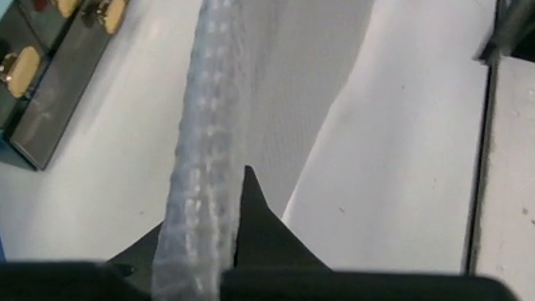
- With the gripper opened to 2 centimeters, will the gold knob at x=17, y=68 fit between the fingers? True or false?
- false
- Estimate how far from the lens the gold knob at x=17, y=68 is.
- 379 millimeters
